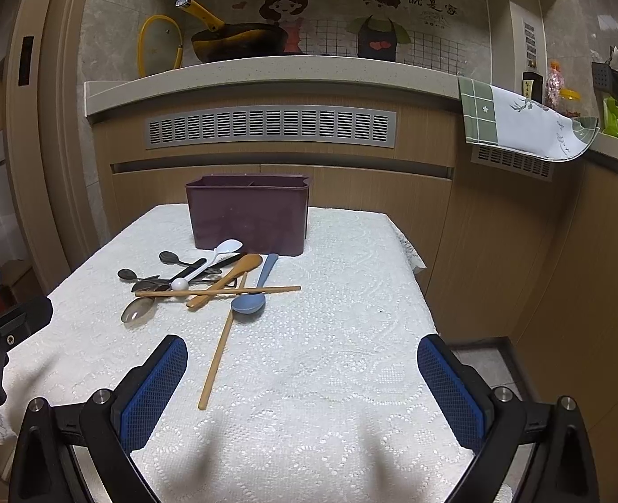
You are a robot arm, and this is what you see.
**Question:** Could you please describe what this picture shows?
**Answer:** The picture shows a gripper facing a cloth-covered table in a kitchen, with a pile of utensils and a container on the table and a counter behind it.

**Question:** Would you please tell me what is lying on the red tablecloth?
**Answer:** The tablecloth is actually white rather than red, and spoons and chopsticks are lying on it.

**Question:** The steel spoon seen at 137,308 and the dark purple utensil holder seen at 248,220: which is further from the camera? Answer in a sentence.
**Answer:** The dark purple utensil holder lies farther out.

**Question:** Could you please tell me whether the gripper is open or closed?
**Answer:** The gripper is open.

